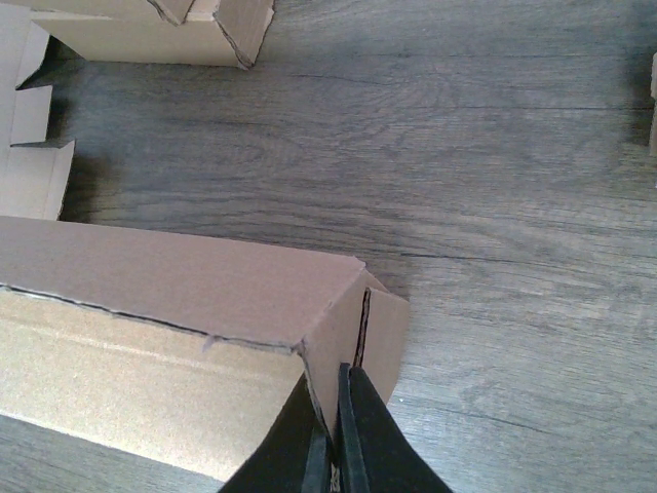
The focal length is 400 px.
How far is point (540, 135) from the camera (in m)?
0.277
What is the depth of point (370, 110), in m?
0.312
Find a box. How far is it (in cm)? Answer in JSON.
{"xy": [222, 33], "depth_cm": 30.0}
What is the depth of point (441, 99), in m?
0.299
